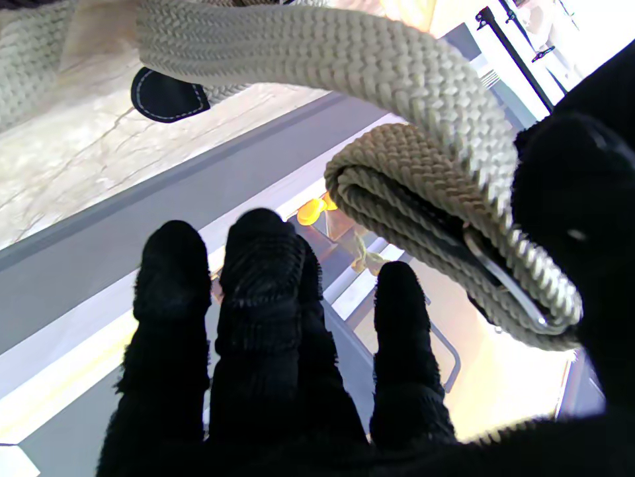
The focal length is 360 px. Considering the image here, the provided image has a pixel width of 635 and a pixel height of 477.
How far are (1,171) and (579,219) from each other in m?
0.309

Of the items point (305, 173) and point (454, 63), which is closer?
point (454, 63)

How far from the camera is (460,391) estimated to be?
19.56 inches

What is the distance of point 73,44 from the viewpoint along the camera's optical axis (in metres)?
0.184

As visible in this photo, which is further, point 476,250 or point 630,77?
point 630,77

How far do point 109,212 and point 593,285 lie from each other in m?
0.430

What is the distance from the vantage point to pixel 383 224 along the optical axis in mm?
150

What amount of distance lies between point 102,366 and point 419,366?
32.5 cm

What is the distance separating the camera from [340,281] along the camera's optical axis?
0.481 m

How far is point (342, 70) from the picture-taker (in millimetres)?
97

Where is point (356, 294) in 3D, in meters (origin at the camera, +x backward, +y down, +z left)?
(-0.484, 0.075, -0.052)

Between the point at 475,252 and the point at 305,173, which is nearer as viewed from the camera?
the point at 475,252

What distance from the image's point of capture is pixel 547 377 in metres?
0.596

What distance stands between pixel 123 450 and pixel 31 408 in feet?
1.028

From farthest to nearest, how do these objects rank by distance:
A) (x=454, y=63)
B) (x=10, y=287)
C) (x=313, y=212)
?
(x=313, y=212) → (x=10, y=287) → (x=454, y=63)

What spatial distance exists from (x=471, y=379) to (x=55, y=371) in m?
0.502

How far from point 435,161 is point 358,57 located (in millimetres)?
46

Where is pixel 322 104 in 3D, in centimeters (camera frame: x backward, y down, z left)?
(-63.3, -23.5, -0.9)

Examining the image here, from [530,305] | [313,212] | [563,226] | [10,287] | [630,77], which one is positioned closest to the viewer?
[563,226]

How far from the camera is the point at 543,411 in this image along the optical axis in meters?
0.558

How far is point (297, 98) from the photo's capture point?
1.786 ft

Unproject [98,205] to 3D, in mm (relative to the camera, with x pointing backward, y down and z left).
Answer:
(-387, -36, 238)

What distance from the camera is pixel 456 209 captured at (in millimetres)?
120
